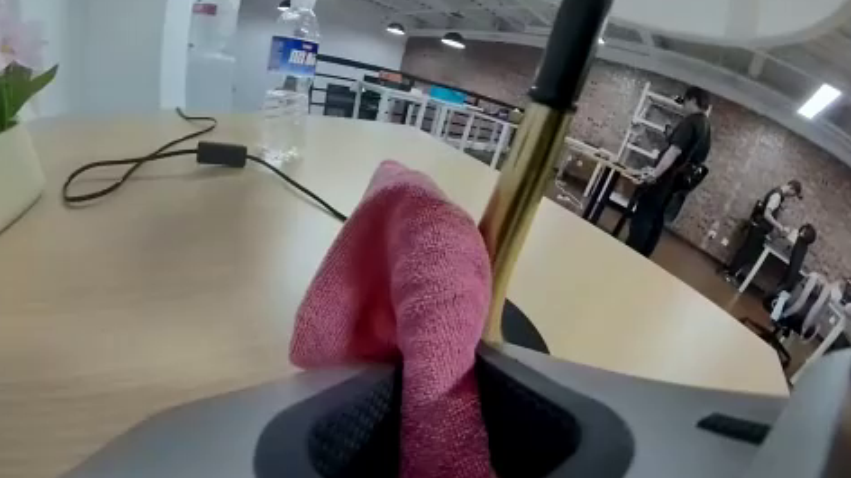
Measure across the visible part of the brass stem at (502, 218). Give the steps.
Real span ~ 1.9 cm
Edge pixels: (483, 212), (530, 227)
Span in pixels = sqrt((530 - 483)**2 + (227 - 212)**2) = 49 px
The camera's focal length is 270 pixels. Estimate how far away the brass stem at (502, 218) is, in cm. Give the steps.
Depth = focal length * real span / span in pixels = 270 * 1.9 / 49 = 10.5 cm
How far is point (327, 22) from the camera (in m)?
4.517
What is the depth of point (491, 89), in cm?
545.4
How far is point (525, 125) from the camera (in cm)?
9.1
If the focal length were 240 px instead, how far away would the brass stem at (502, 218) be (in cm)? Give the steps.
Depth = focal length * real span / span in pixels = 240 * 1.9 / 49 = 9.3 cm
